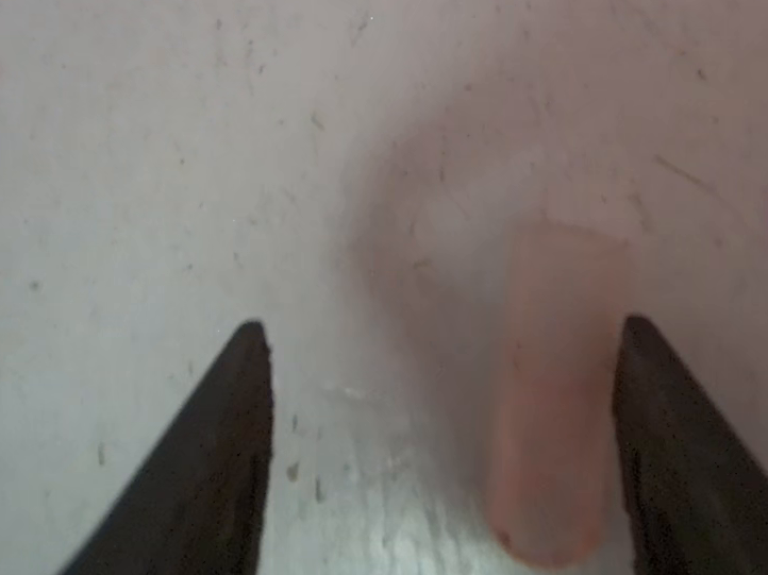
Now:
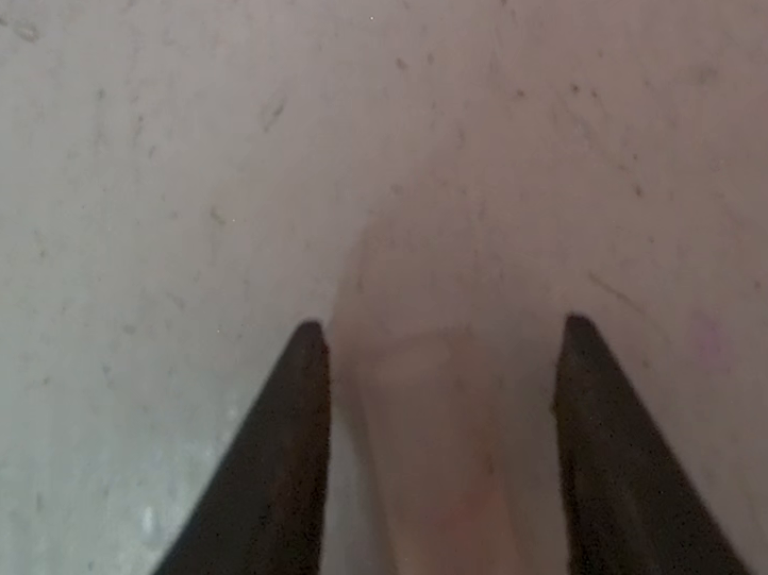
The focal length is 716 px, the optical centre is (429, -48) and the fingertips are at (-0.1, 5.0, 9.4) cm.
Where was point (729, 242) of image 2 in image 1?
out of view
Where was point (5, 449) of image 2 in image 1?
[163, 323]
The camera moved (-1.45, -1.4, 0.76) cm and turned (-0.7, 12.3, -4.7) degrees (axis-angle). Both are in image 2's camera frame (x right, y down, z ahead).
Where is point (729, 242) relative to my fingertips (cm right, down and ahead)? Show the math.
Same point in image 1: out of view, so can't triangulate
Depth by eye ≈ 9.7 cm
Right of the camera ≈ 4.1 cm
Down from the camera ≈ 3.7 cm
Offset = (right, down, depth) - fingertips = (4.1, 3.7, 9.7) - (-0.1, 5.0, 9.4) = (4.2, -1.3, 0.3) cm
Between the fingers? maybe
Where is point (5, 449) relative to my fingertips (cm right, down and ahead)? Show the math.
Same point in image 1: (163, 323)
Lens distortion: small
Corrected for the turn = (163, 323) rotated by (0.7, -12.3, 4.7) degrees = (-62, 323)
Shift in y = 323 - 449 = -126 px
Pixels from centre = 323 - (-48) = 371 px
Depth = (focal length * move down - pixels from centre * move ahead) / shift = (716 * (-1.4) - 371 * 0.76) / (-126) = (-1002.4 - 281.96) / (-126) = -1284.36 / (-126) = 10.2 cm
Right of the camera ≈ -6.0 cm
Down from the camera ≈ 6.6 cm
Offset = (right, down, depth) - fingertips = (-6.0, 6.6, 10.2) - (-0.1, 5.0, 9.4) = (-5.9, 1.6, 0.8) cm
Between the fingers? no
